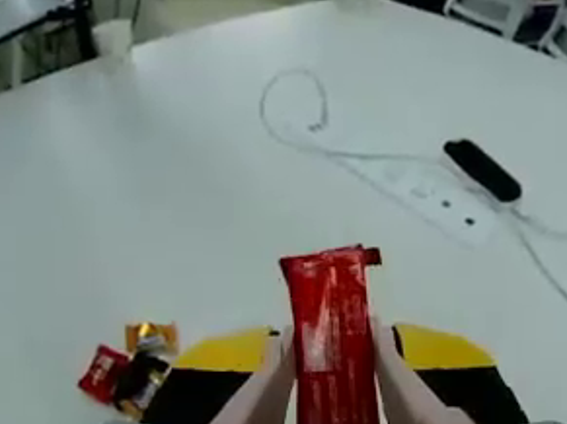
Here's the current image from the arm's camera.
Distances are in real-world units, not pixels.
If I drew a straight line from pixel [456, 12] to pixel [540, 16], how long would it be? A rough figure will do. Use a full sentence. The actual distance between pixel [456, 12] and pixel [540, 16] is close to 0.45 metres.
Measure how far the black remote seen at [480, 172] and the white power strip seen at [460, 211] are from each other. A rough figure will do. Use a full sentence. The direct distance between the black remote seen at [480, 172] and the white power strip seen at [460, 211] works out to 0.06 metres.
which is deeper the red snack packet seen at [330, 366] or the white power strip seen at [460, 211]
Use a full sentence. Of the pair the red snack packet seen at [330, 366] and the white power strip seen at [460, 211], the one farther out is the white power strip.
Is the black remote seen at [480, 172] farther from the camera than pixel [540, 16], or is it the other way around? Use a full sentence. Of the black remote seen at [480, 172] and pixel [540, 16], the more remote from the camera is pixel [540, 16].
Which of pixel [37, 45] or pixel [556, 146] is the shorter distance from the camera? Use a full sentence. Looking at pixel [37, 45] and pixel [556, 146], the camera sits closer to pixel [556, 146].
